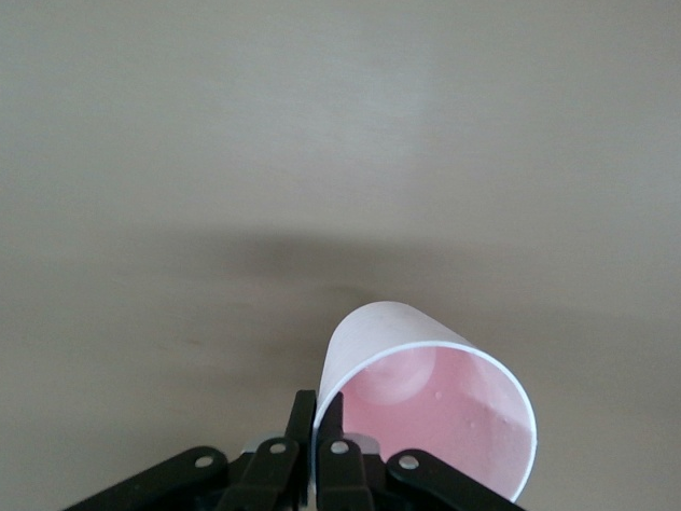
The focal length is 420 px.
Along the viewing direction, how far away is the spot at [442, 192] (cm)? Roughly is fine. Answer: about 30 cm
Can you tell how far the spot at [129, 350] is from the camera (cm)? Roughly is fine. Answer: about 32 cm
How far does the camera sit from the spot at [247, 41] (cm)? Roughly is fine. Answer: about 28 cm
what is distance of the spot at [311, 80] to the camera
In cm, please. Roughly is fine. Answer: about 29 cm
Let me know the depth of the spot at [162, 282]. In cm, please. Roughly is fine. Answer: about 31 cm
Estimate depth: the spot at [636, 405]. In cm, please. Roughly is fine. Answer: about 34 cm
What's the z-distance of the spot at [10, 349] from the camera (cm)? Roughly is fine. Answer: about 32 cm
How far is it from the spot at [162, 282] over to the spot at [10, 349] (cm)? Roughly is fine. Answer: about 13 cm
